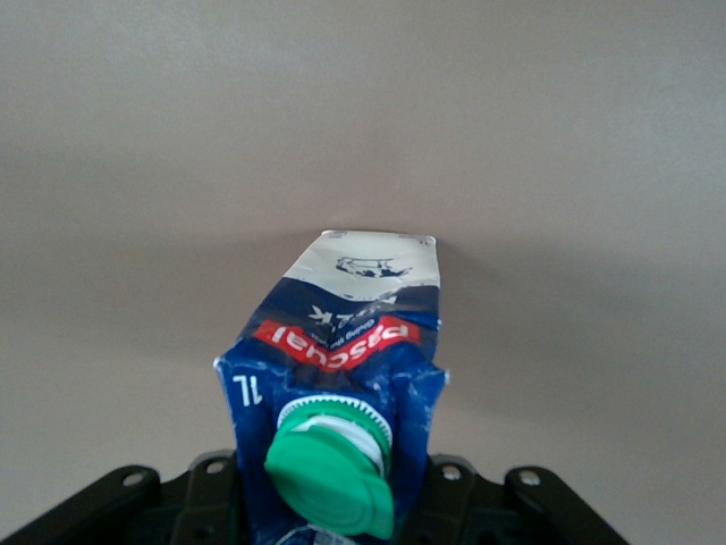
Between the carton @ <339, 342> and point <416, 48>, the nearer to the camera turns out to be the carton @ <339, 342>.
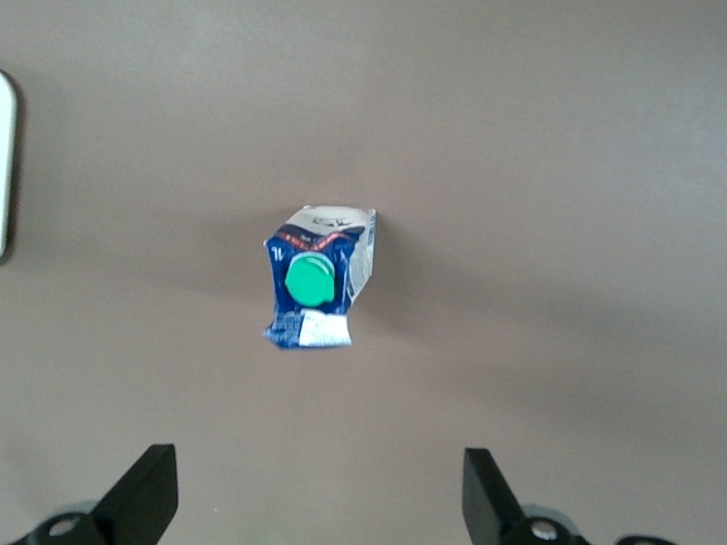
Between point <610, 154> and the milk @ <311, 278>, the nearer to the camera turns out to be the milk @ <311, 278>.
